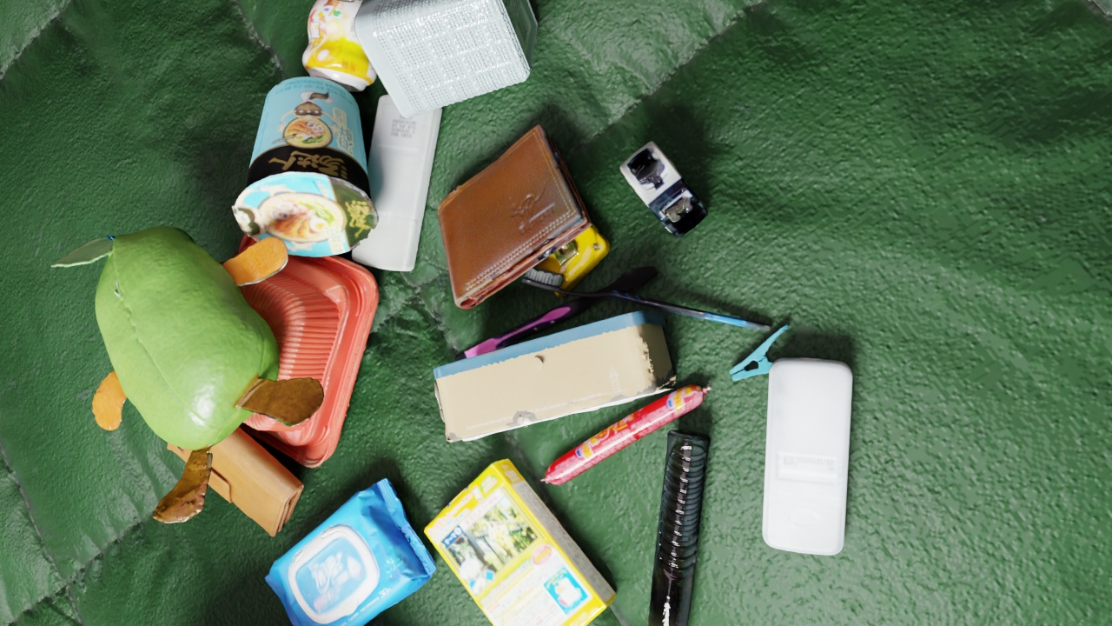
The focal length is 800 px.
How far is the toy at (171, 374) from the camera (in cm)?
61.7
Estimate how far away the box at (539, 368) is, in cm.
59.1
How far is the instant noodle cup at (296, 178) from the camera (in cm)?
65.9
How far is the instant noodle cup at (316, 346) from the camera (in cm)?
69.5
